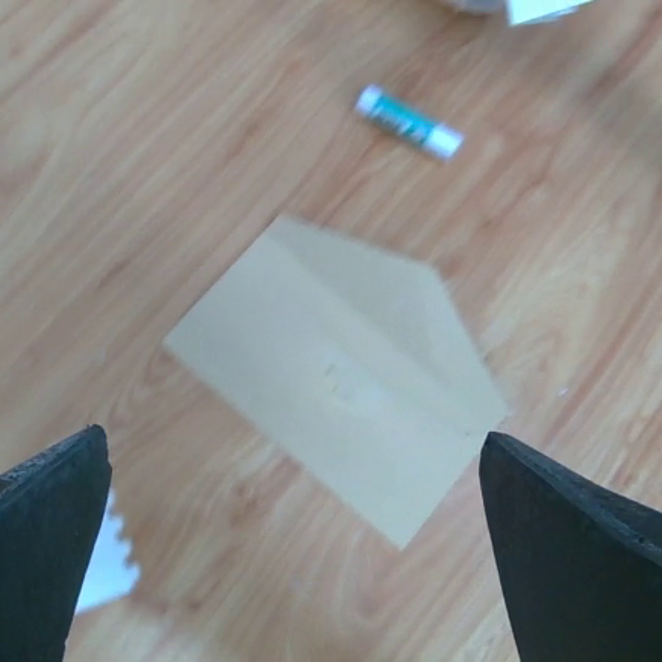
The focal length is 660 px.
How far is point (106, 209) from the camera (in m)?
0.460
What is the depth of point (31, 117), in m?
0.463
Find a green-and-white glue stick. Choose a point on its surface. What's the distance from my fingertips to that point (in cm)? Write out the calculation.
Where the fingertips would meet: pixel (293, 446), depth ≈ 14.9 cm
Green-and-white glue stick: pixel (384, 109), depth ≈ 48.9 cm
Forward = object depth - fingertip depth = 48.9 - 14.9 = 34.0 cm
Right of the fingertips ≈ 6.4 cm
Down from the fingertips ≈ -21.2 cm
Straight-line distance = √(forward² + right² + down²) = √(34.0² + 6.4² + (-21.2)²) = 40.6 cm
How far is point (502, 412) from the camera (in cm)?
47.9
